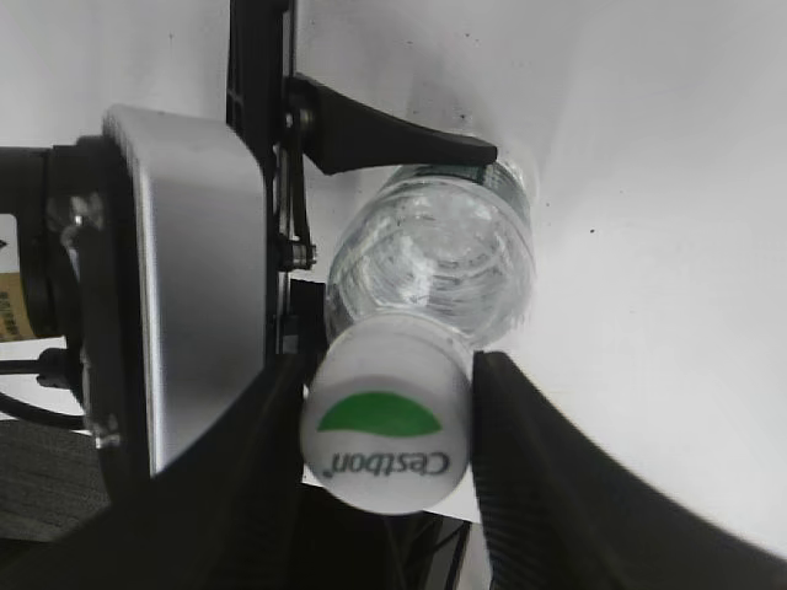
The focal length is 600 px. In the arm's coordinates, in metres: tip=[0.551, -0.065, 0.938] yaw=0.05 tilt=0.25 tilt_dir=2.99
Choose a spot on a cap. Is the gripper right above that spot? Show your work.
Cap: pixel (385, 425)
Going straight down, the gripper lands at: (390, 398)
Error right in the image ≈ 0.002 m
Error up in the image ≈ 0.005 m (measured in the arm's xy plane; from this camera angle, the point appears below the landing spot)
Image right, in the arm's axes = (cos(yaw), sin(yaw)) = (cos(0.05), sin(0.05)) = (0.999, 0.050)
Image up, in the arm's axes = (-sin(yaw), cos(yaw)) = (-0.050, 0.999)
Move = error right × image right + error up × image up = 0.002 × (0.999, 0.050) + 0.005 × (-0.050, 0.999) = (0.002, 0.005) m
Target = tip + move = (0.551, -0.065) + (0.002, 0.005) = (0.553, -0.060) m
Distance to move = √(0.002² + 0.005²) = 0.005 m
Lined up (within 0.02 m)? 0.005 < 0.02, so yes
